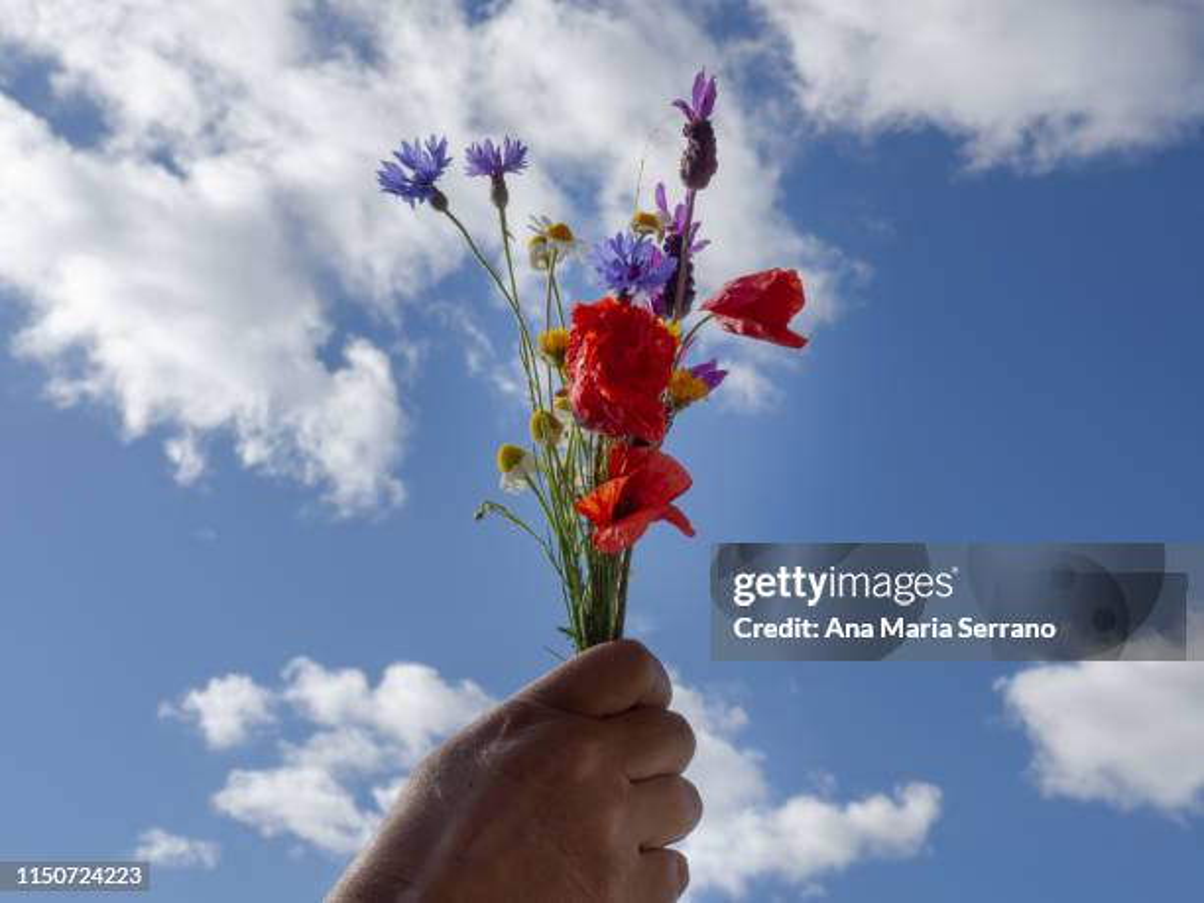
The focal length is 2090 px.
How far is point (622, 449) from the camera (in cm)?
61.3
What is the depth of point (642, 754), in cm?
61.0
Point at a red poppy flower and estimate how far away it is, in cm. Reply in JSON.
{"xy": [618, 368], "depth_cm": 59.5}
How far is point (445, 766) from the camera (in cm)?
59.0
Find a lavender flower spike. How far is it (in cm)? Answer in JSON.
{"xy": [699, 134], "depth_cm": 64.5}
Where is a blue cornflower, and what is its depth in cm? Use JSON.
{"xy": [630, 264], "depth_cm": 63.4}
